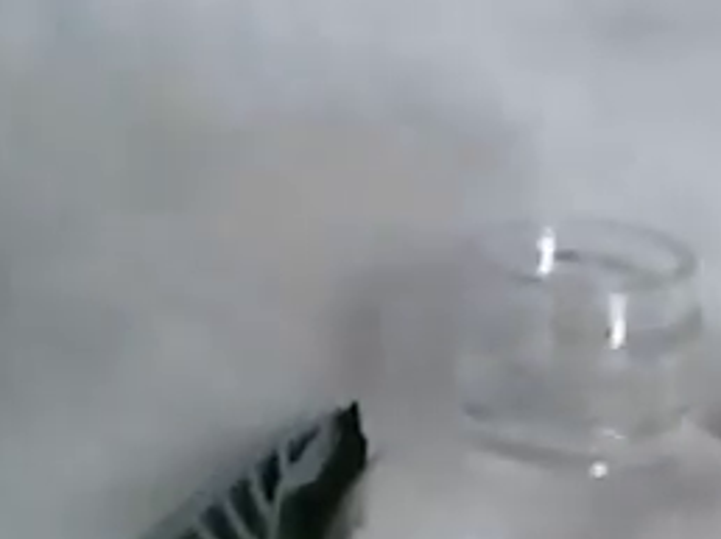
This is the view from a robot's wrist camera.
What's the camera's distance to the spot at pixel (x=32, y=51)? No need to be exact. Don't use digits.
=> Thirteen centimetres.
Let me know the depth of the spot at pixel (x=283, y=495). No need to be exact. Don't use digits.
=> Eleven centimetres.
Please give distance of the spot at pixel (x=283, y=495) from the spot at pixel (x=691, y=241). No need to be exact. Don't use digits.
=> Five centimetres.
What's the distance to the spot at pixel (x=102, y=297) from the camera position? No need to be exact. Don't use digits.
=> Thirteen centimetres.
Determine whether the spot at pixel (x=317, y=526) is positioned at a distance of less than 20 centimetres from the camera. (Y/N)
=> Y.
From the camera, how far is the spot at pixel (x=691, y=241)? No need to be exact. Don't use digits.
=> Twelve centimetres.
